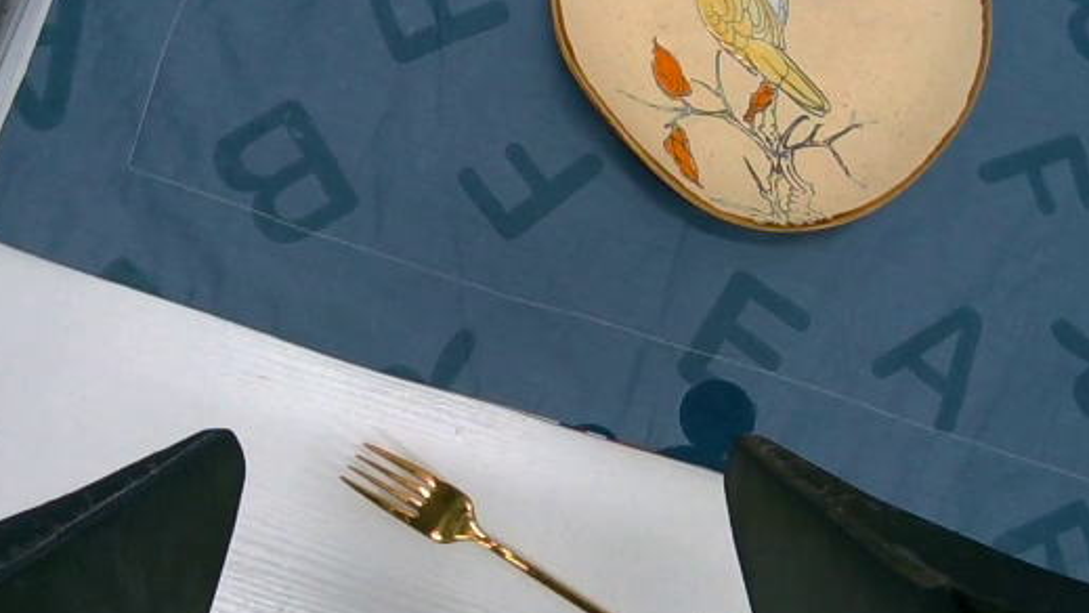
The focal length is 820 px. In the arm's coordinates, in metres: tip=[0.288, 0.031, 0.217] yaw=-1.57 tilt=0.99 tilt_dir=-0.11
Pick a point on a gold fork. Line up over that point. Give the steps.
Gold fork: at (412, 494)
Going straight down, the gripper lands at: (426, 443)
Gap right in the image ~ -0.006 m
Gap up in the image ~ -0.021 m
Image right, in the arm's axes = (cos(yaw), sin(yaw)) = (cos(-1.57), sin(-1.57)) = (0.001, -1.000)
Image up, in the arm's axes = (-sin(yaw), cos(yaw)) = (1.000, 0.001)
Move = gap right * image right + gap up * image up = -0.006 * (0.001, -1.000) + (-0.021) * (1.000, 0.001) = (-0.021, 0.006) m
Goal = tip + move = (0.288, 0.031) + (-0.021, 0.006) = (0.267, 0.037) m
Distance to move = sqrt((-0.021)**2 + 0.006**2) = 0.022 m
Lined up before the move (within 0.02 m)? 0.022 >= 0.02, so no
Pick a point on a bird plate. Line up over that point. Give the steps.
Bird plate: at (771, 7)
Going straight down, the gripper lands at: (426, 443)
Gap right in the image ~ 0.153 m
Gap up in the image ~ 0.198 m
Image right, in the arm's axes = (cos(yaw), sin(yaw)) = (cos(-1.57), sin(-1.57)) = (0.001, -1.000)
Image up, in the arm's axes = (-sin(yaw), cos(yaw)) = (1.000, 0.001)
Move = gap right * image right + gap up * image up = 0.153 * (0.001, -1.000) + 0.198 * (1.000, 0.001) = (0.198, -0.153) m
Goal = tip + move = (0.288, 0.031) + (0.198, -0.153) = (0.486, -0.122) m
Distance to move = sqrt(0.198**2 + (-0.153)**2) = 0.250 m
Lined up before the move (within 0.02 m)? 0.250 >= 0.02, so no
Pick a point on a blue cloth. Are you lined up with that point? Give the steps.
Blue cloth: at (301, 120)
Going straight down, the gripper lands at: (426, 443)
Gap right in the image ~ -0.056 m
Gap up in the image ~ 0.137 m
Image right, in the arm's axes = (cos(yaw), sin(yaw)) = (cos(-1.57), sin(-1.57)) = (0.001, -1.000)
Image up, in the arm's axes = (-sin(yaw), cos(yaw)) = (1.000, 0.001)
Move = gap right * image right + gap up * image up = -0.056 * (0.001, -1.000) + 0.137 * (1.000, 0.001) = (0.137, 0.056) m
Goal = tip + move = (0.288, 0.031) + (0.137, 0.056) = (0.425, 0.087) m
Distance to move = sqrt(0.137**2 + 0.056**2) = 0.148 m
Lined up (within 0.02 m)? 0.148 >= 0.02, so no
